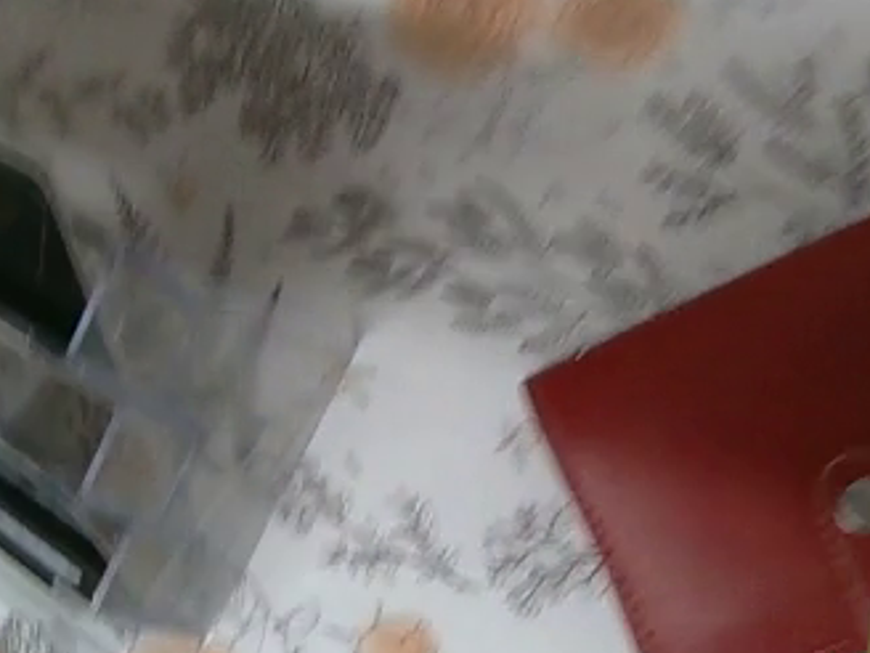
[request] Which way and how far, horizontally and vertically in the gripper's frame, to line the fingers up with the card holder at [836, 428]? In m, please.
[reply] You'd move 0.08 metres to the right and 0.05 metres down.
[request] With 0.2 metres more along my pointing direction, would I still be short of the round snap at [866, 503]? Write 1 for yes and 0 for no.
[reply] 0
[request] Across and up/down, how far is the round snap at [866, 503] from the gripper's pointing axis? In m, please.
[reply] To center the round snap at [866, 503] on the tool axis, the gripper moves 0.08 metres to the right and 0.06 metres down.
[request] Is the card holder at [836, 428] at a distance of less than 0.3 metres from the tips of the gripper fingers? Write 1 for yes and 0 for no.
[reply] 1
